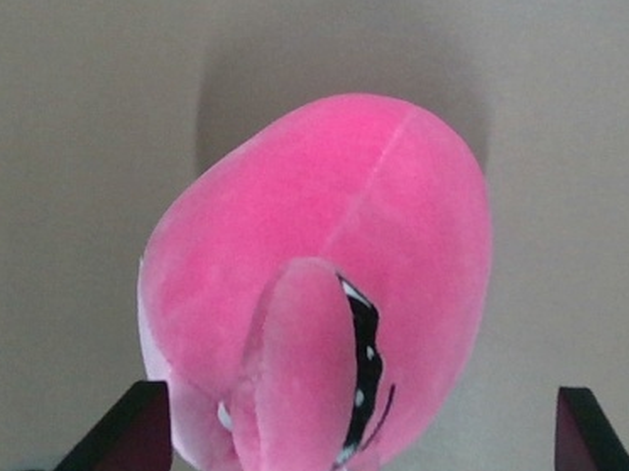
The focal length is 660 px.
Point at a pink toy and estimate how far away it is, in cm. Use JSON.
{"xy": [311, 282], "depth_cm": 16.6}
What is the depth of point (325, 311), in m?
0.162
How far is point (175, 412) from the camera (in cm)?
21.0
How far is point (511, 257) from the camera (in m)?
0.333
